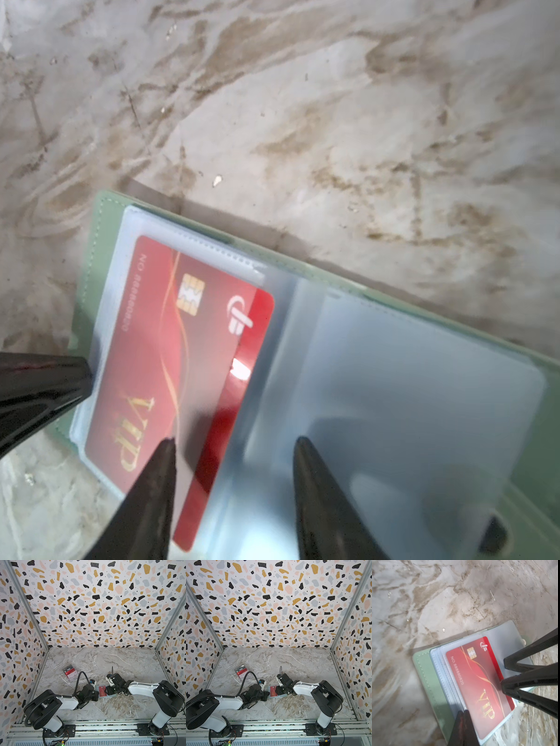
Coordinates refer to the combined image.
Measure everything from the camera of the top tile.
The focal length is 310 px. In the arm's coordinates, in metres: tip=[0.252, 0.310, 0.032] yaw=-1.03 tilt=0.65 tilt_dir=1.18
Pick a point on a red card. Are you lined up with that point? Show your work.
Red card: at (162, 349)
Going straight down, the gripper lands at: (235, 450)
Offset right in the picture ≈ -0.027 m
Offset up in the picture ≈ 0.028 m
Picture right, in the arm's axes = (cos(yaw), sin(yaw)) = (cos(-1.03), sin(-1.03)) = (0.515, -0.857)
Picture up, in the arm's axes = (-sin(yaw), cos(yaw)) = (0.857, 0.515)
Move = offset right × picture right + offset up × picture up = -0.027 × (0.515, -0.857) + 0.028 × (0.857, 0.515) = (0.010, 0.038) m
Goal = tip + move = (0.252, 0.310) + (0.010, 0.038) = (0.262, 0.348) m
Length of the move = √(0.010² + 0.038²) = 0.039 m
Lined up (within 0.02 m)? 0.039 ≥ 0.02, so no
